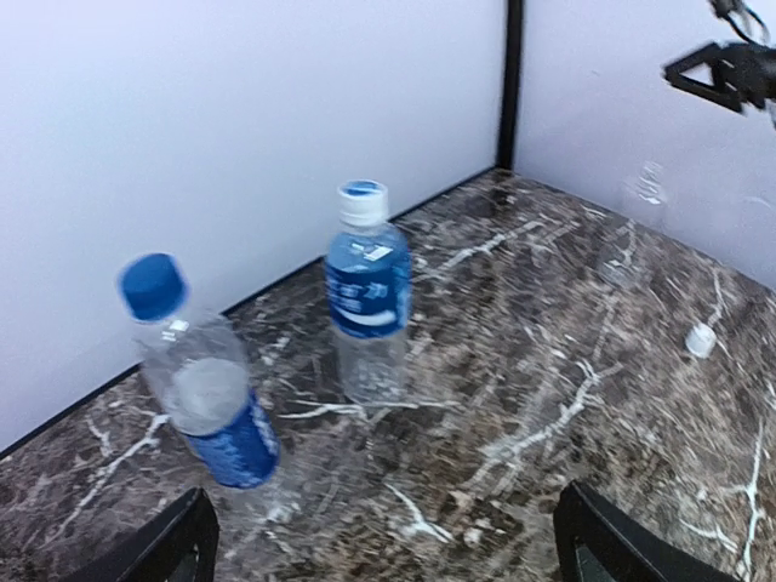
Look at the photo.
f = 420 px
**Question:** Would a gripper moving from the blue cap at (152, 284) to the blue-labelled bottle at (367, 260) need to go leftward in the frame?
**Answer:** No

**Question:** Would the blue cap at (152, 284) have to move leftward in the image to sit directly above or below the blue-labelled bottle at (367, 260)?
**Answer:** No

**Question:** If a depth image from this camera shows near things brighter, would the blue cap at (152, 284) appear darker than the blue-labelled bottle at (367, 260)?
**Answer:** No

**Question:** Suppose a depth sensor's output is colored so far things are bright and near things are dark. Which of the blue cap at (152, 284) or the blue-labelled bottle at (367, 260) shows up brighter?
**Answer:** The blue-labelled bottle

